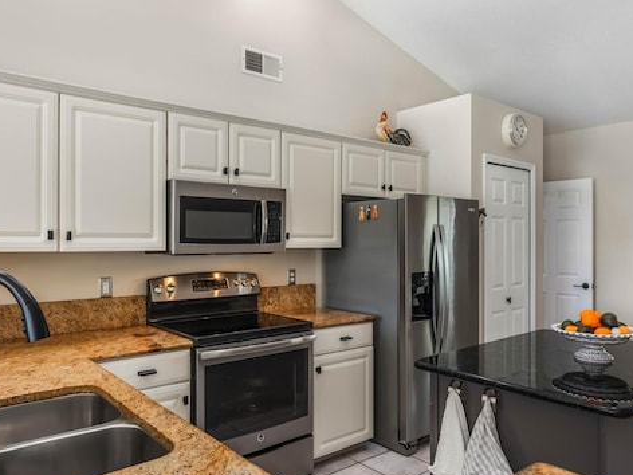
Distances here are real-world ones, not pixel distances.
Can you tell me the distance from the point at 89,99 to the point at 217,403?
1.64 metres

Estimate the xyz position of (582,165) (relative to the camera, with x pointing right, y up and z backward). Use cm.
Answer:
(273, 74, -519)

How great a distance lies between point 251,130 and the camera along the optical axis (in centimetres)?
305

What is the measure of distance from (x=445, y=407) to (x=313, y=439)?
1.17 meters

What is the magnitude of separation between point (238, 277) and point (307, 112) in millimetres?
1375

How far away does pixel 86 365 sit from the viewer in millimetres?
1865

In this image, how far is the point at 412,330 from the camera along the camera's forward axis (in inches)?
127

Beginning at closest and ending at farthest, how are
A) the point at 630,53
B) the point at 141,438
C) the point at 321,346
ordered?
the point at 141,438
the point at 321,346
the point at 630,53

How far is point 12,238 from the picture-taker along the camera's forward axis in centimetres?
222

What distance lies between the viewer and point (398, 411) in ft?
10.6

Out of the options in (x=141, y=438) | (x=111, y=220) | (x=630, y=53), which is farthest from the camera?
(x=630, y=53)

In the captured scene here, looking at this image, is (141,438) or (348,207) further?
(348,207)

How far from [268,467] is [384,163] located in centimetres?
225

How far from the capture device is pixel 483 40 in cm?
398

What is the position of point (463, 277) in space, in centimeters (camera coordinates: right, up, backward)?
(103, -28, -355)

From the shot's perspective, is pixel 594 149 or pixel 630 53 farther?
pixel 594 149

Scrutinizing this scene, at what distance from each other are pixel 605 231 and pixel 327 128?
3098 millimetres

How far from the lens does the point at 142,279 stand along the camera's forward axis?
2955mm

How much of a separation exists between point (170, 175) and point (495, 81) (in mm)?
3134

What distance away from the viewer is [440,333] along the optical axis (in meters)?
3.39

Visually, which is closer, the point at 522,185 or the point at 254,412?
the point at 254,412

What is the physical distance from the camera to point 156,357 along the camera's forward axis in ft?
7.69

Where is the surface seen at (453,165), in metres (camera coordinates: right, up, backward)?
(1.08, 0.57, -3.97)
